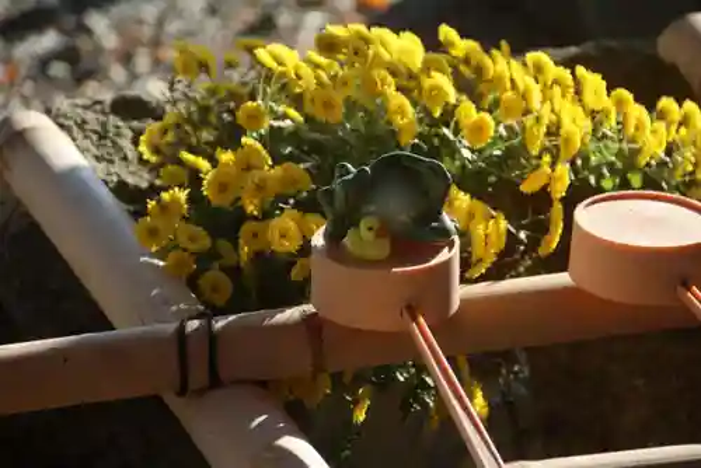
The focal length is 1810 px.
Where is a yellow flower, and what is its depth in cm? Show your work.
Location: (553, 230)
Edges: (546, 255), (561, 203)
Size in the image = sqrt((561 - 546)**2 + (255 - 203)**2) = 54 px
Actual size ~ 3.5 cm
Depth = focal length * actual size / size in the image = 1810 * 3.5 / 54 = 117.3 cm
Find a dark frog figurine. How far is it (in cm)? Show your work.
Location: (387, 205)
Edges: (327, 216), (449, 189)
Size in the image = sqrt((449 - 327)**2 + (216 - 189)**2) = 125 px
Actual size ~ 7.3 cm
Depth = focal length * actual size / size in the image = 1810 * 7.3 / 125 = 105.7 cm
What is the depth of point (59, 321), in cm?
134.7
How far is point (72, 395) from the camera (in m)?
1.073
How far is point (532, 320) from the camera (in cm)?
111.4
